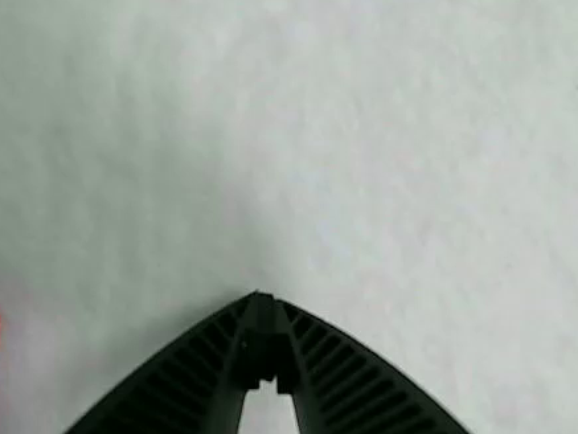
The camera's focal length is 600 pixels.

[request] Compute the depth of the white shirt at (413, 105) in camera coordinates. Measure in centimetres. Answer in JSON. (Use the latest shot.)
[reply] {"value_cm": 14.4}
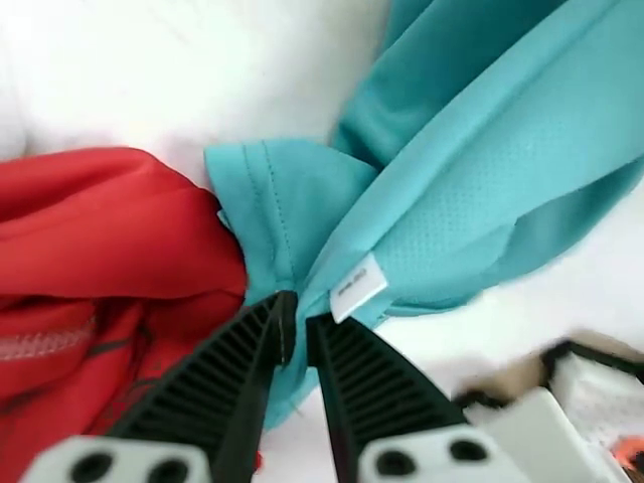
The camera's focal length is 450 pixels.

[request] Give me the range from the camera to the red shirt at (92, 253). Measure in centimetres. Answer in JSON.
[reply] {"value_cm": 13.2}
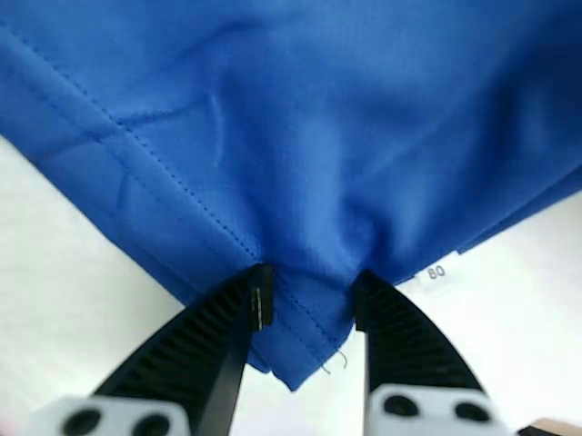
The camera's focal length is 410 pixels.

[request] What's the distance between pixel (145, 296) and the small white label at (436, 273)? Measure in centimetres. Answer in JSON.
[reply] {"value_cm": 9.1}
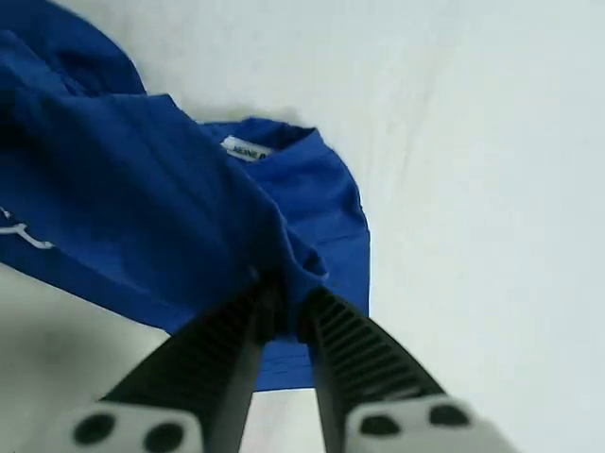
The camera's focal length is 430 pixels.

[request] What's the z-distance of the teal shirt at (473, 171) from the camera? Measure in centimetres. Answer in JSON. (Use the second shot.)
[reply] {"value_cm": 11.2}
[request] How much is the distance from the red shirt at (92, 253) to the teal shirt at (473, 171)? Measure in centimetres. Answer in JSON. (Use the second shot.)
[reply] {"value_cm": 10.8}
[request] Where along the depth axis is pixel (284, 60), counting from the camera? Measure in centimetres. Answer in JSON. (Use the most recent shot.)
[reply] {"value_cm": 23.8}
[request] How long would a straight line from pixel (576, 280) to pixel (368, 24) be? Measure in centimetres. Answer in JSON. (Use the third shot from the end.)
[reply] {"value_cm": 15.0}
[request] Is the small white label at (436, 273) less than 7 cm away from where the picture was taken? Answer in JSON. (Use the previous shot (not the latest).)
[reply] {"value": false}
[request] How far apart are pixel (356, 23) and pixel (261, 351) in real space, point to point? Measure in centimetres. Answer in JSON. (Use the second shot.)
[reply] {"value_cm": 11.7}
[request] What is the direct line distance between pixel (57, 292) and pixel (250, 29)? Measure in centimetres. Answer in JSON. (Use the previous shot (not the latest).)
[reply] {"value_cm": 9.8}
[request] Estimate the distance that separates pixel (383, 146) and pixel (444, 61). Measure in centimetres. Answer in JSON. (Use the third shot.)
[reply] {"value_cm": 2.6}
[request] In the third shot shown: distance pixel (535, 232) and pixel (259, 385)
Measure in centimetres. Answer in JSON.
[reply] {"value_cm": 10.3}
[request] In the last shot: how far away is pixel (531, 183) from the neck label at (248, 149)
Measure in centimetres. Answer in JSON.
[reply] {"value_cm": 17.6}
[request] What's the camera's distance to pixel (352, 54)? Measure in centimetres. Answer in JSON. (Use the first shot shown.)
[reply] {"value_cm": 14.2}
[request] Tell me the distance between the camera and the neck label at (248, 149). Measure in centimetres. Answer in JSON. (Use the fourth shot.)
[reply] {"value_cm": 23.5}
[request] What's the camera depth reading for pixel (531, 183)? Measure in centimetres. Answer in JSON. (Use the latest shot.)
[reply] {"value_cm": 26.7}
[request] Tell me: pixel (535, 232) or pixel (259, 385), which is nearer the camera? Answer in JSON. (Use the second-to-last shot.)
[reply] {"value": "pixel (535, 232)"}
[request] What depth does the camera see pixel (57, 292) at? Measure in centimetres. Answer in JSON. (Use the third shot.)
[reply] {"value_cm": 13.0}
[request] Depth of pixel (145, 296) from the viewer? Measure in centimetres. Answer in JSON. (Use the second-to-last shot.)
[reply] {"value_cm": 13.1}
